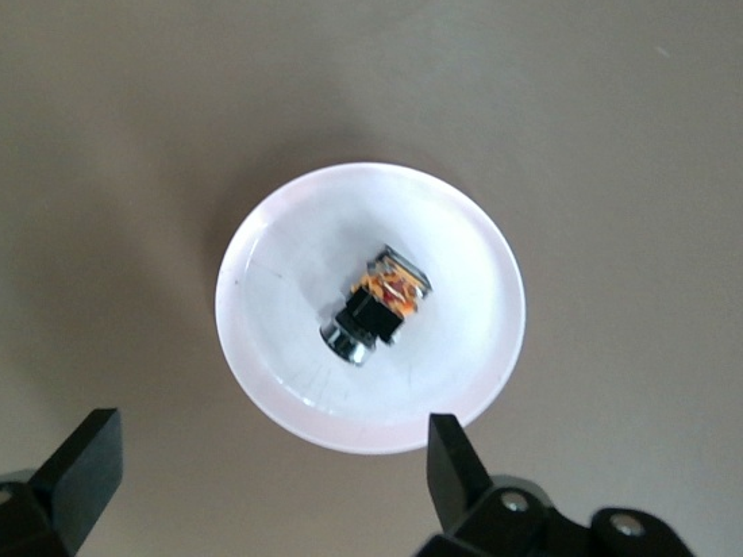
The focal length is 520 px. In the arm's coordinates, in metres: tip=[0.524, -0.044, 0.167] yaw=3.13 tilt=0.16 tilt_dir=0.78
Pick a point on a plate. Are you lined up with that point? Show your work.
Plate: pixel (293, 258)
Going straight down, the gripper lands at: (323, 268)
Error right in the picture ≈ -0.019 m
Error up in the picture ≈ 0.006 m
Picture right, in the arm's axes = (cos(yaw), sin(yaw)) = (cos(3.13), sin(3.13)) = (-1.000, 0.012)
Picture up, in the arm's axes = (-sin(yaw), cos(yaw)) = (-0.012, -1.000)
Move = error right · picture right + error up · picture up = -0.019 · (-1.000, 0.012) + 0.006 · (-0.012, -1.000) = (0.019, -0.006) m
New position = tip + move = (0.524, -0.044) + (0.019, -0.006) = (0.543, -0.050) m
Distance to move = √(0.019² + (-0.006)²) = 0.01992 m
Lined up (within 0.02 m)? 0.01992 < 0.02, so yes
